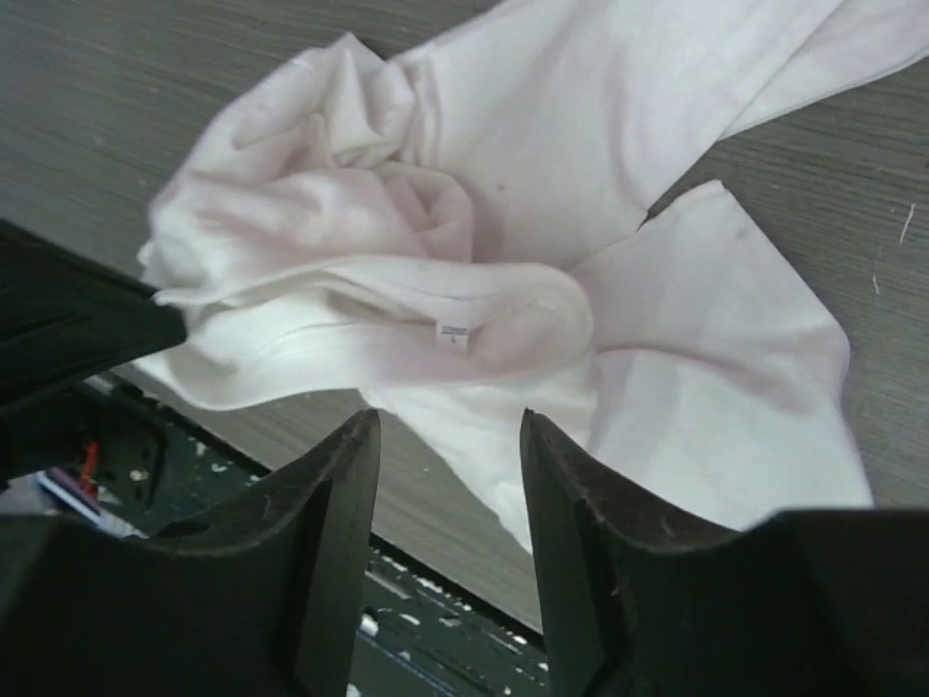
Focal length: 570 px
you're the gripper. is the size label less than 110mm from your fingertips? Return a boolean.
true
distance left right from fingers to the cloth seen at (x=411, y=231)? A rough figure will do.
17mm to the left
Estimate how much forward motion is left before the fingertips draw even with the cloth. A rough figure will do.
116mm
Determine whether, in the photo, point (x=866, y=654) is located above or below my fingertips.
below
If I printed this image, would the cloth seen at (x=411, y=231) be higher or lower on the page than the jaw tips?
higher
